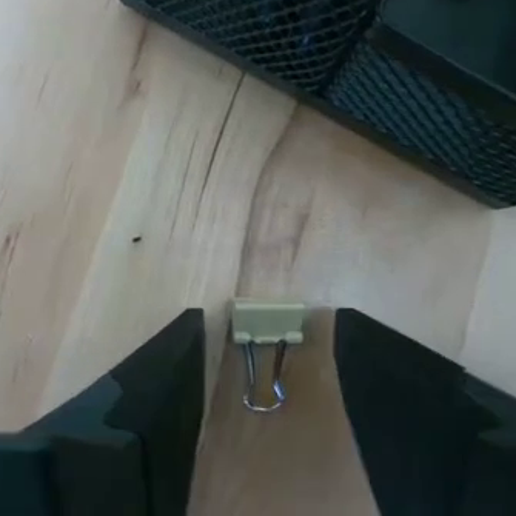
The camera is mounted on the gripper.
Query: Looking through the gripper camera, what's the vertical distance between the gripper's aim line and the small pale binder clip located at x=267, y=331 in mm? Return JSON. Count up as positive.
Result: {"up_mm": -1}
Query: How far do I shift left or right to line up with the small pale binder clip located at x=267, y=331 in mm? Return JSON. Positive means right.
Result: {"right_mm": -1}
